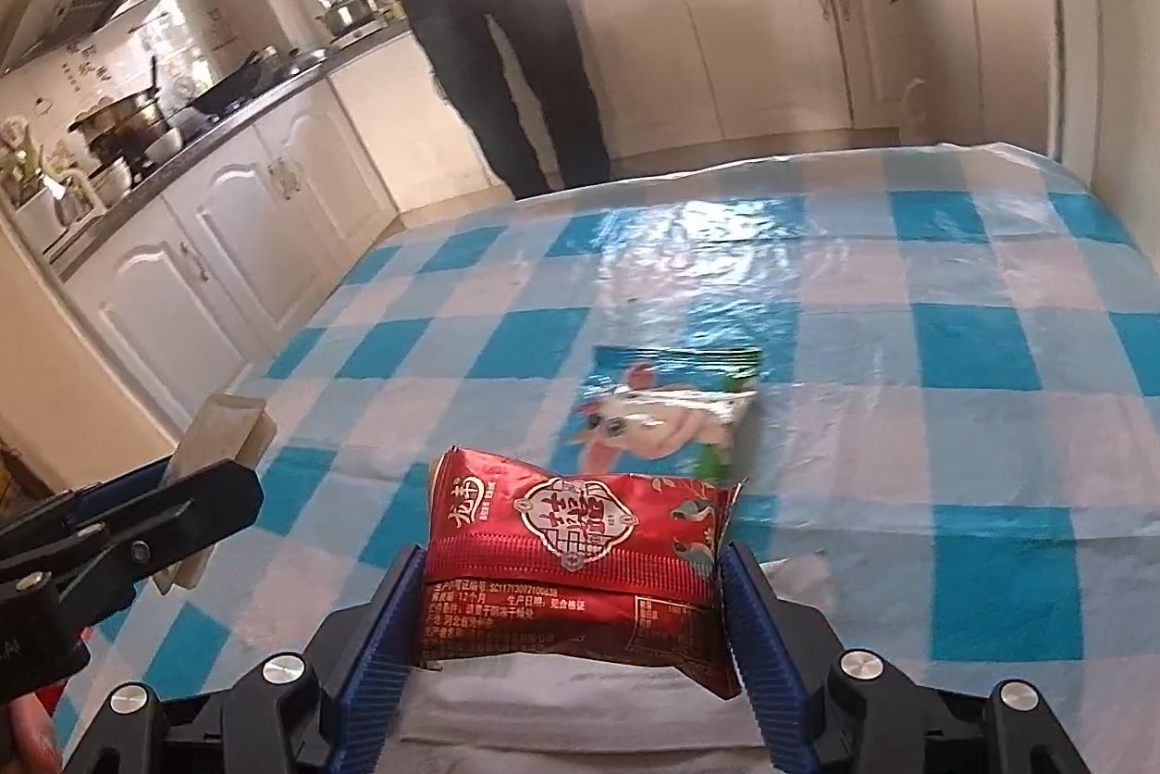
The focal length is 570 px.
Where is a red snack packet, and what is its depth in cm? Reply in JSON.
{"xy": [538, 560], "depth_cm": 10.8}
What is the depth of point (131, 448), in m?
0.88
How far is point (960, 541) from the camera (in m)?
0.15
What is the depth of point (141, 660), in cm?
22.2
